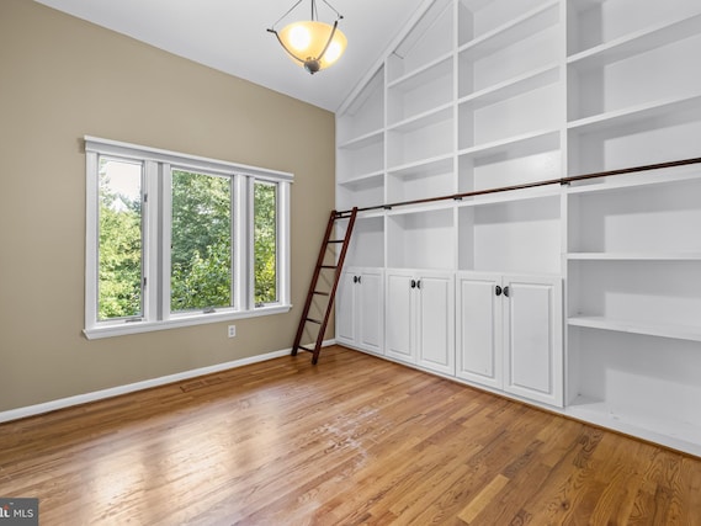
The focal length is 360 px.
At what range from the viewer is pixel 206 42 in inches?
121

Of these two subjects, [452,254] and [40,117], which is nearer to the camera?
[40,117]

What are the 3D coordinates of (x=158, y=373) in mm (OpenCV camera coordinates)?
(-1623, 935, 2999)

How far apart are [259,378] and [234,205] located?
168 cm

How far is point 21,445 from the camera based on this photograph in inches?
81.3

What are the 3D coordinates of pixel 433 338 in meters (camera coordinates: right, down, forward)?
(0.75, 0.69, 3.27)

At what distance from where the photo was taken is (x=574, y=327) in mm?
2548

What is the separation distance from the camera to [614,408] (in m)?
2.46

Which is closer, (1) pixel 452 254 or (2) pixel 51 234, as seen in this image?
(2) pixel 51 234

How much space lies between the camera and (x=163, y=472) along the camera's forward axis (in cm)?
182

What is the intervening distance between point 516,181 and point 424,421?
210 cm

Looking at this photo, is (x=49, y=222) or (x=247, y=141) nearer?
(x=49, y=222)

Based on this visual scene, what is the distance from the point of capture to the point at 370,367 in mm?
3488

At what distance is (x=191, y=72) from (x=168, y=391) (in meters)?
2.76

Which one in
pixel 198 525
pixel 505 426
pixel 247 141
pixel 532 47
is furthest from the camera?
pixel 247 141

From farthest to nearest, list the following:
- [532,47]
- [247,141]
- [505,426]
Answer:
1. [247,141]
2. [532,47]
3. [505,426]

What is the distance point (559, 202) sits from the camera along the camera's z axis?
111 inches

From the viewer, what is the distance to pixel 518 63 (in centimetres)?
306

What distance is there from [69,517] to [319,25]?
8.75ft

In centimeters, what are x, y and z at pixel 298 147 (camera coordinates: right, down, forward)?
(-58, -129, 399)

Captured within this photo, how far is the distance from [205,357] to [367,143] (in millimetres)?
2945

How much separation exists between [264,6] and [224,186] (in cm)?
156

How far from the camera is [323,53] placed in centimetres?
208
